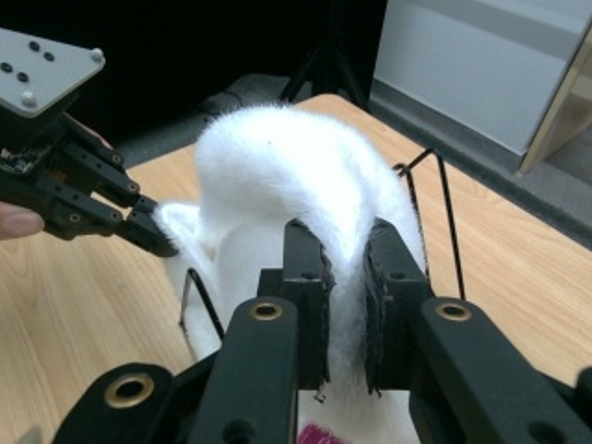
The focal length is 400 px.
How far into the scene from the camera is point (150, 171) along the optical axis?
496 mm

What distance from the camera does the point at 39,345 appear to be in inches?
13.31

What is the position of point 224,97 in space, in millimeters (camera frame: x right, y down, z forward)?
(-309, -544, 1753)

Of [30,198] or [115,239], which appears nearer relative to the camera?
[30,198]

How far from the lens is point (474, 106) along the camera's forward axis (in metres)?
1.438

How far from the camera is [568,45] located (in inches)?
43.77

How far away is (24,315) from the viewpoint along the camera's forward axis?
358mm

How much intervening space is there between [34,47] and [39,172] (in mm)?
66

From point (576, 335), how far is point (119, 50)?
1.380 m

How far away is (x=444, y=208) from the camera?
0.451m

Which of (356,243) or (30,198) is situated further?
(30,198)

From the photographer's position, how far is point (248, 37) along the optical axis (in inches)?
59.80

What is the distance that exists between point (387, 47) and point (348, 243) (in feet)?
5.634

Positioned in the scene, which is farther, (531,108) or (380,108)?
(380,108)

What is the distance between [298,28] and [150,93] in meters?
0.652

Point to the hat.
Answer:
(306, 180)

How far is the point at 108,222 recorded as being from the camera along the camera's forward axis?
0.775 ft

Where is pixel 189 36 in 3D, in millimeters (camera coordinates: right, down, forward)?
(-364, -638, 1380)
